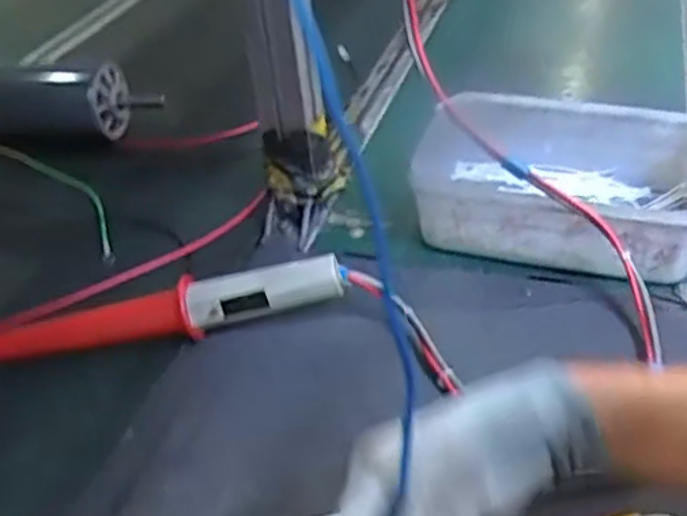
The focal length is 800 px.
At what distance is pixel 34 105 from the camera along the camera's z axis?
33.68 inches

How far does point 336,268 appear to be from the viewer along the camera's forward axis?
21.32 inches

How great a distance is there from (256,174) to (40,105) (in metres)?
0.259

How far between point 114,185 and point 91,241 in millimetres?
92

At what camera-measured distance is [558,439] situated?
1.113ft

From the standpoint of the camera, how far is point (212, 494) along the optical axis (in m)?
0.465

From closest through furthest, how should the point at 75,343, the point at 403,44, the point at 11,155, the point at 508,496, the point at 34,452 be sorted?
the point at 508,496
the point at 34,452
the point at 75,343
the point at 11,155
the point at 403,44

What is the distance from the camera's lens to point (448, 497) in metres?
0.330

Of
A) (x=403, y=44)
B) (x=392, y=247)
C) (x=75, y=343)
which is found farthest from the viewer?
(x=403, y=44)

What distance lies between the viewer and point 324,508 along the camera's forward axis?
0.435 m

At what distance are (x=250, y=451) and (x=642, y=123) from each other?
16.51 inches

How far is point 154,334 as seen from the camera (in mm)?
565

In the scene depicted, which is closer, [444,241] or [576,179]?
[444,241]

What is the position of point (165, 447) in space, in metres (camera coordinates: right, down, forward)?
(-0.108, 0.116, 0.495)

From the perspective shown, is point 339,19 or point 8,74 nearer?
point 8,74

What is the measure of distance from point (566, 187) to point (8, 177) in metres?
0.526

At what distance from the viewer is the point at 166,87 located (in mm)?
1336

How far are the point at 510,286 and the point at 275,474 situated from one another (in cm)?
22.4

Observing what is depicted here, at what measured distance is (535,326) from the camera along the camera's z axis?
554 millimetres

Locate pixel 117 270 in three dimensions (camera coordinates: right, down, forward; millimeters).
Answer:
(-183, 10, 667)

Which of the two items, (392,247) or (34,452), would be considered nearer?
(34,452)

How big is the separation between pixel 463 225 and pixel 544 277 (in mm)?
72

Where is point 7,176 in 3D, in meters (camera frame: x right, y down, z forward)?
(-0.323, -0.078, 0.798)
